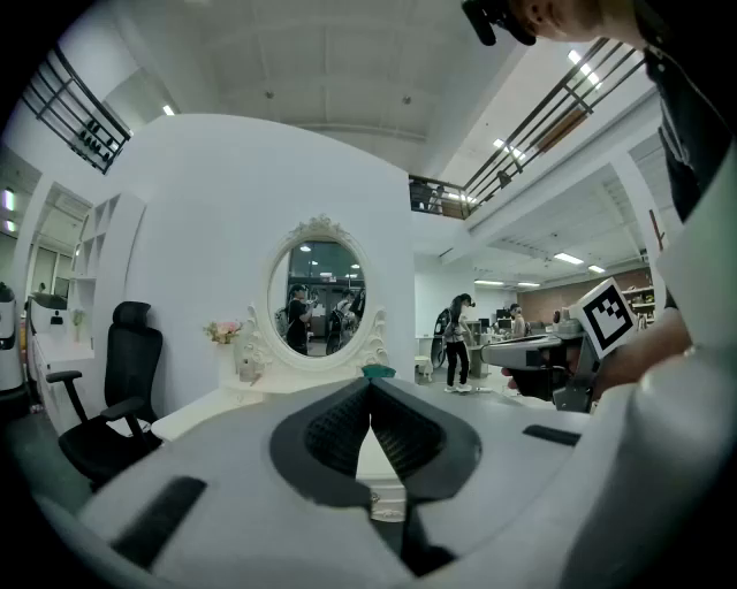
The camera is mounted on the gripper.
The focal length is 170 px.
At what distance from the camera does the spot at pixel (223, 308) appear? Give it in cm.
66.2 centimetres.
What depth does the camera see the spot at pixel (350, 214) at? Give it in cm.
83.9 centimetres.
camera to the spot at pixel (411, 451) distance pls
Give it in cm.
6.5 centimetres.
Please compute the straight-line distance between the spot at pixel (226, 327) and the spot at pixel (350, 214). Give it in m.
0.774 metres.
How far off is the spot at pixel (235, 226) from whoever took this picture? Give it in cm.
71.7 centimetres.
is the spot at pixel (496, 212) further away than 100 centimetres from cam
Yes.
